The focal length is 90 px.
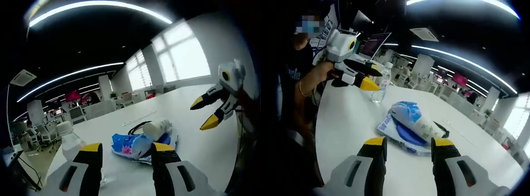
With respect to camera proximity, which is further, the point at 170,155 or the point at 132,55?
the point at 132,55

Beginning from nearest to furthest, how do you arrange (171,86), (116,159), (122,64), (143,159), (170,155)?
(170,155)
(143,159)
(116,159)
(171,86)
(122,64)

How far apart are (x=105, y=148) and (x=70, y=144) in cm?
23.1

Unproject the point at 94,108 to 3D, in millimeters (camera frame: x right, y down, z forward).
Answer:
(-536, 80, 1292)

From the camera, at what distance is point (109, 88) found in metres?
5.36

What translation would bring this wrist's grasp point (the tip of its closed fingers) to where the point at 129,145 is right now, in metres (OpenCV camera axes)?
(0.003, 0.059, 0.086)

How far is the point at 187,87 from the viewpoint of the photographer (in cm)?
136.8

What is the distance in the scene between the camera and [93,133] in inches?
20.83

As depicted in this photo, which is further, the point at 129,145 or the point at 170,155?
the point at 129,145

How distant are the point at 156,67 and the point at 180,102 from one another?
108.39 inches

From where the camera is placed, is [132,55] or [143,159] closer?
[143,159]

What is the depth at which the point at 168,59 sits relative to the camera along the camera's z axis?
2371mm

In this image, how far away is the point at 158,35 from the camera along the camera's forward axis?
7.487 feet

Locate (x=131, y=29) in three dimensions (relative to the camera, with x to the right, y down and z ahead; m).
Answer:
(0.088, -2.359, 2.002)

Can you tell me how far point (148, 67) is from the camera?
3.37 meters

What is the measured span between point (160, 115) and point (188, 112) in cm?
18.4

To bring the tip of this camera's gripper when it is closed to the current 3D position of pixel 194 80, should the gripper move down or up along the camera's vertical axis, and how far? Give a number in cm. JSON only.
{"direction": "up", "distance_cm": 70.1}

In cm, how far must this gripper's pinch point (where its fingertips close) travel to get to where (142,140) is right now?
11.8

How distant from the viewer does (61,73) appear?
299.7cm

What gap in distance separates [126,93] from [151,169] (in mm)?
3347

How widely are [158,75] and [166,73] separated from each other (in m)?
0.36

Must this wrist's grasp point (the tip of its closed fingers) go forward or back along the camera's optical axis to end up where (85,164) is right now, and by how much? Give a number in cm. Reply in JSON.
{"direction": "back", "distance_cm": 6.8}

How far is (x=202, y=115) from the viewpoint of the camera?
1.034ft

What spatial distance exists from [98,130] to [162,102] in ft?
2.23

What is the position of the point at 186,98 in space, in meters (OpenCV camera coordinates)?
(0.565, -0.054, 0.709)

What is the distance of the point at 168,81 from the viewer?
2722mm

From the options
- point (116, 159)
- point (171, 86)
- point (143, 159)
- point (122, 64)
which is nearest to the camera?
point (143, 159)
